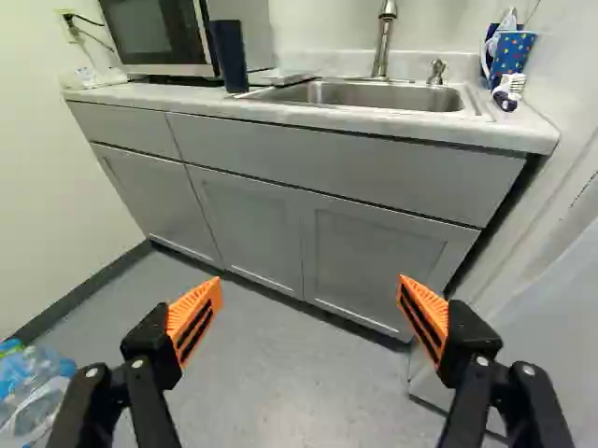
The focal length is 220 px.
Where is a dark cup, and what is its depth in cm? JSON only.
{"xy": [229, 56], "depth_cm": 57.7}
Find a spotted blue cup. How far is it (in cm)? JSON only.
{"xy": [513, 52], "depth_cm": 53.9}
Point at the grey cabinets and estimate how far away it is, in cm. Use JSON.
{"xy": [252, 224], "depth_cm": 72.6}
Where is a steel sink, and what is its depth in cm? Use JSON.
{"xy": [374, 96], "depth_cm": 75.8}
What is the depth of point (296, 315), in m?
0.907
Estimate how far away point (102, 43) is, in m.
0.808
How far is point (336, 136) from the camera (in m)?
0.465
